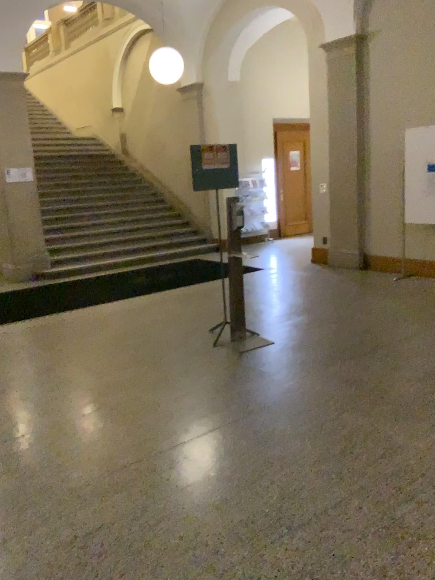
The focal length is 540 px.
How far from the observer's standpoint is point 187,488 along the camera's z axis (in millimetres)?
2722

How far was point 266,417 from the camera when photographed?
11.3 feet

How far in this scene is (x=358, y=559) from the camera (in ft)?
7.13

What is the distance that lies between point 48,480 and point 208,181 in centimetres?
284

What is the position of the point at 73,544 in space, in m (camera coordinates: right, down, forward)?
(-0.62, 1.09, 2.37)

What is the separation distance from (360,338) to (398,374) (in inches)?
32.4

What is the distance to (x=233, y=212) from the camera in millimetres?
4832

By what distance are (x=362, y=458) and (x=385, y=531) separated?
59 centimetres

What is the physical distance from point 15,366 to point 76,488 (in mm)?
2182

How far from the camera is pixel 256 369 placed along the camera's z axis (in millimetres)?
4249

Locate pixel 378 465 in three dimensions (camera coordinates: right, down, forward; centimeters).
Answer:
(83, 90, 280)

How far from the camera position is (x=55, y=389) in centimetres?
410

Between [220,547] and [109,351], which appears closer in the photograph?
[220,547]

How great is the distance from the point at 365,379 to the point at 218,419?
1.16 metres

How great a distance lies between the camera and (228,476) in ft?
9.22

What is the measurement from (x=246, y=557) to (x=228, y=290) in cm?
294

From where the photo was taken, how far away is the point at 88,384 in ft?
13.7

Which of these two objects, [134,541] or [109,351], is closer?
[134,541]

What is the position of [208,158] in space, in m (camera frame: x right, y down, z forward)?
(-0.08, -1.16, 4.74)

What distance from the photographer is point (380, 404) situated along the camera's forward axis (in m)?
3.48
